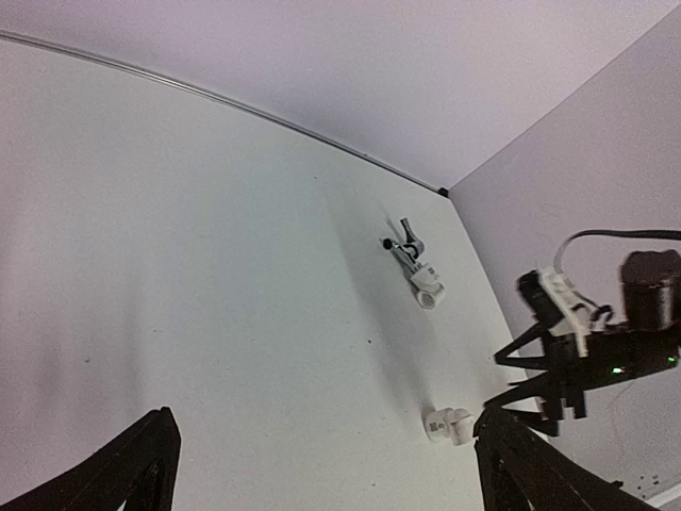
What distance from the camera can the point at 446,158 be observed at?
80.9 cm

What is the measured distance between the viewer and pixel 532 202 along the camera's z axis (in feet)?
2.459

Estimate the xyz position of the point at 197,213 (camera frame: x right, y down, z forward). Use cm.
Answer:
(-13.9, -3.7, 35.6)

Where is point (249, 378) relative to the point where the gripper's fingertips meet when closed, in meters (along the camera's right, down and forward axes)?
(-0.072, 0.061, 0.203)

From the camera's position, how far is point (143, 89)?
39.2 cm

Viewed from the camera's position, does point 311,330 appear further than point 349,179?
No

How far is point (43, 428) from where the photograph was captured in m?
0.167

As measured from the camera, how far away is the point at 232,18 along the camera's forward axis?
1.385ft

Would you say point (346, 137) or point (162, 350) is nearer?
point (162, 350)

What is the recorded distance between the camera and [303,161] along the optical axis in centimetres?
53.7

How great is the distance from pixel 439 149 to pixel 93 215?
708mm

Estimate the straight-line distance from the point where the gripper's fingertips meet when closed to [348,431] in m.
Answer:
0.268

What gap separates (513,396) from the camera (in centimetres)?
28.7

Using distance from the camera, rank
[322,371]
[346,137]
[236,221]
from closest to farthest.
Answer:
[322,371] → [236,221] → [346,137]

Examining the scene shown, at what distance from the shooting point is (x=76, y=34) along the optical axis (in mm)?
353

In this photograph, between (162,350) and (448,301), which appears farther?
(448,301)

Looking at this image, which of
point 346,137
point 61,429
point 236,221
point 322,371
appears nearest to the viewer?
point 61,429

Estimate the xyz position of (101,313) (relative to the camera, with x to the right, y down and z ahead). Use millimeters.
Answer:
(-179, 50, 240)

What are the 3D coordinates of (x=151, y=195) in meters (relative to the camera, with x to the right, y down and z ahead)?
(-0.180, -0.053, 0.329)

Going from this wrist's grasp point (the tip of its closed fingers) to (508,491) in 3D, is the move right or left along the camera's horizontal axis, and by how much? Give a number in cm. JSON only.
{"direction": "right", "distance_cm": 4.8}

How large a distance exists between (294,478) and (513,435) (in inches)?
10.01

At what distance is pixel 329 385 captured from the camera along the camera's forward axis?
1.135ft

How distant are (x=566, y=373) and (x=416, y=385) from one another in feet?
0.670

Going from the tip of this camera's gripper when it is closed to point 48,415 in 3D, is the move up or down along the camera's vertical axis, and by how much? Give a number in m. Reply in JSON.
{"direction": "down", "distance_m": 0.061}

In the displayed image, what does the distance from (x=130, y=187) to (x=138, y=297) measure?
11.7 centimetres

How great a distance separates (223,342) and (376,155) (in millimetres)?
564

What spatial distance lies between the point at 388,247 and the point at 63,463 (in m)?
0.487
